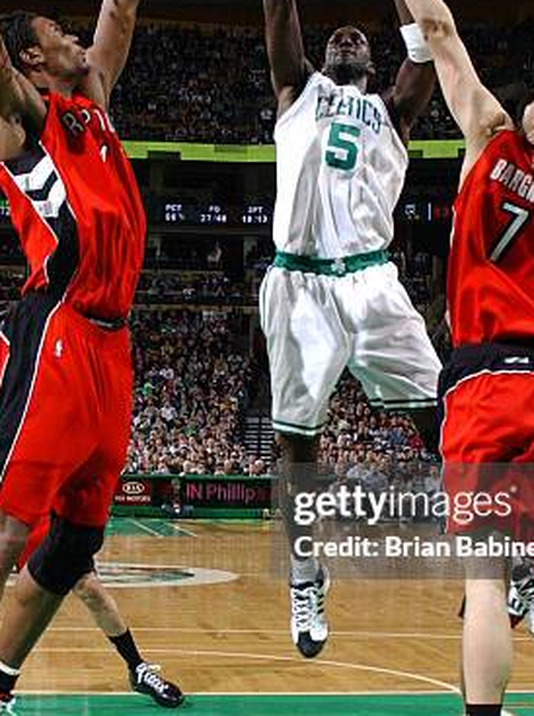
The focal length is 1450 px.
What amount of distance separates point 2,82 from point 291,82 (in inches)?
74.9

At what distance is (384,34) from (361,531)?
2159 cm

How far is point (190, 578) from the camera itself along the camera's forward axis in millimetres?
14781

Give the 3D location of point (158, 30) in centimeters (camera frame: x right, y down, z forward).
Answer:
(-290, -877, 3869)

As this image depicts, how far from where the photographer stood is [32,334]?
469 centimetres

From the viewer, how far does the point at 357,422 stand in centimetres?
2987

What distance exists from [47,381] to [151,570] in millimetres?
11132

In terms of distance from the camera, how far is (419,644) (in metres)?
9.98

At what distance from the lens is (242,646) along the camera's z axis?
9859mm

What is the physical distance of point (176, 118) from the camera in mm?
36300

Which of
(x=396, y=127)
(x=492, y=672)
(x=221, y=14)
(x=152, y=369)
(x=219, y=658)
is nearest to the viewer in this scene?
(x=492, y=672)

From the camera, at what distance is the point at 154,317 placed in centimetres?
3481

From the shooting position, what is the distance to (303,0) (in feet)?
126

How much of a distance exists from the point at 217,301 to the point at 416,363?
28348 millimetres

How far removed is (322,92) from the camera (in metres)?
6.24

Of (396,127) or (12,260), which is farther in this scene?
(12,260)

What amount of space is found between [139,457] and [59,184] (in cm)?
2381

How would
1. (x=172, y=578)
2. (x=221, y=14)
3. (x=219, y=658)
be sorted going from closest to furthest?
(x=219, y=658) → (x=172, y=578) → (x=221, y=14)

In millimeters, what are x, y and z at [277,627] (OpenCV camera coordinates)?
(83, 2038, 11042)

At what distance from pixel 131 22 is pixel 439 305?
99.2ft

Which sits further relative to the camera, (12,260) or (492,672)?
(12,260)

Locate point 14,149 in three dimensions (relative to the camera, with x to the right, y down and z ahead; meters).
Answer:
(-0.82, -0.68, 4.73)
